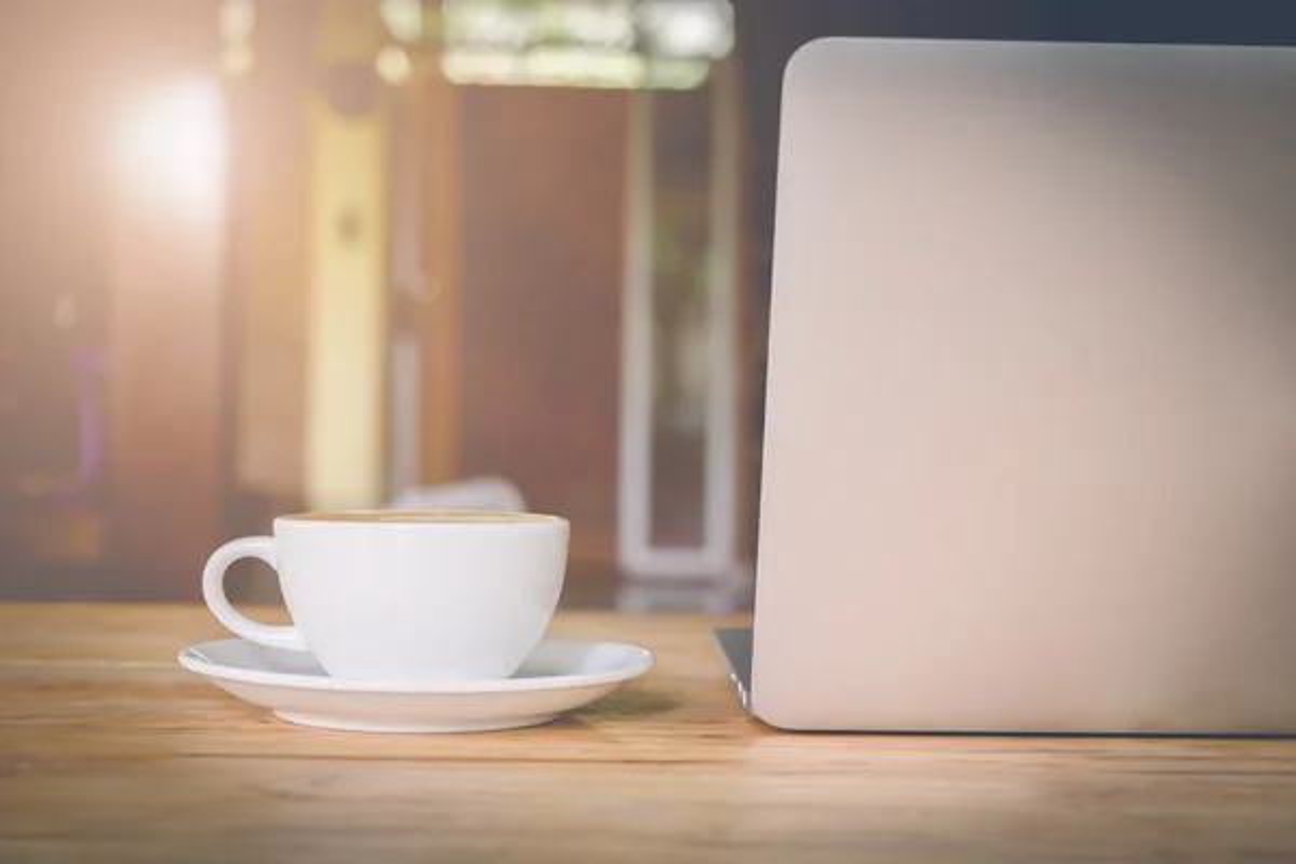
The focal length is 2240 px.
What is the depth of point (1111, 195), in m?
0.713
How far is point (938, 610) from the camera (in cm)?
70.8
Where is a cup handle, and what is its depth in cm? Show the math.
Position in the image: (223, 601)
Edges: (221, 547), (271, 646)
Size in pixels = sqrt((271 - 221)**2 + (646 - 547)**2) = 111 px
True size ~ 3.8 cm
Depth = focal length * true size / size in pixels = 2240 * 3.8 / 111 = 76.7 cm
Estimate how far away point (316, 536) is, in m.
0.718
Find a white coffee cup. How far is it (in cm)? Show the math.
Position in the image: (407, 590)
Edges: (204, 590), (558, 590)
Size in pixels = 558 - 204 = 354 px
True size ~ 11.4 cm
Depth = focal length * true size / size in pixels = 2240 * 11.4 / 354 = 72.1 cm
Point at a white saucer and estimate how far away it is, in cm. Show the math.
Position in the image: (417, 700)
Edges: (180, 662), (646, 670)
Size in pixels = sqrt((646 - 180)**2 + (670 - 662)**2) = 466 px
True size ~ 14.7 cm
Depth = focal length * true size / size in pixels = 2240 * 14.7 / 466 = 70.7 cm
